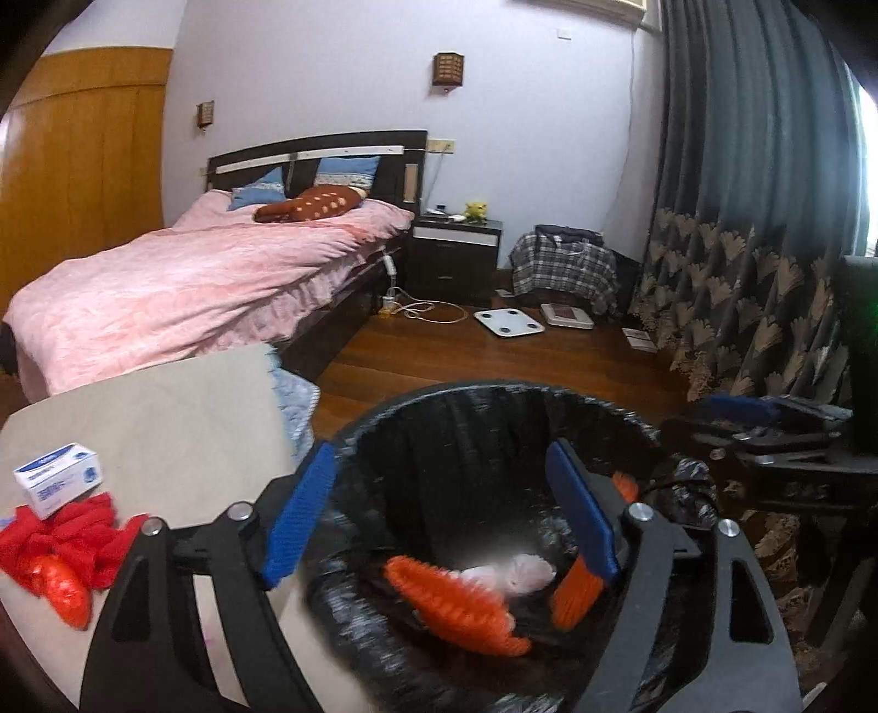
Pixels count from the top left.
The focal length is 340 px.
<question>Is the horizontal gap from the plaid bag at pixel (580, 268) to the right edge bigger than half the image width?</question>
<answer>no</answer>
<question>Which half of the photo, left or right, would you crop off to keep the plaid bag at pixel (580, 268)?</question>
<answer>left</answer>
